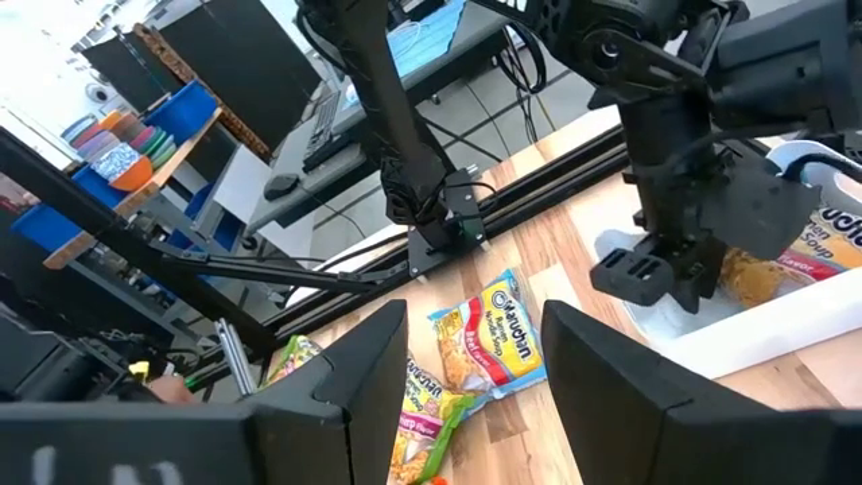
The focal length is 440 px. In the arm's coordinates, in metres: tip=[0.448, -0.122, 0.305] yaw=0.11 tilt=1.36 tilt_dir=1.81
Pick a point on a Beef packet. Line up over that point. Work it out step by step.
Beef packet: pixel (822, 231)
Where the gripper would land: below the image
Gap right in the image ≈ 0.191 m
Gap up in the image ≈ 0.192 m
Image right, in the arm's axes = (cos(yaw), sin(yaw)) = (cos(0.11), sin(0.11)) = (0.994, 0.110)
Image up, in the arm's axes = (-sin(yaw), cos(yaw)) = (-0.110, 0.994)
Move = gap right × image right + gap up × image up = 0.191 × (0.994, 0.110) + 0.192 × (-0.110, 0.994) = (0.169, 0.212) m
Goal = tip + move = (0.448, -0.122) + (0.169, 0.212) = (0.617, 0.090) m
Distance to move = √(0.169² + 0.212²) = 0.271 m
Lined up to begin with (within 0.02 m)? 0.271 ≥ 0.02, so no
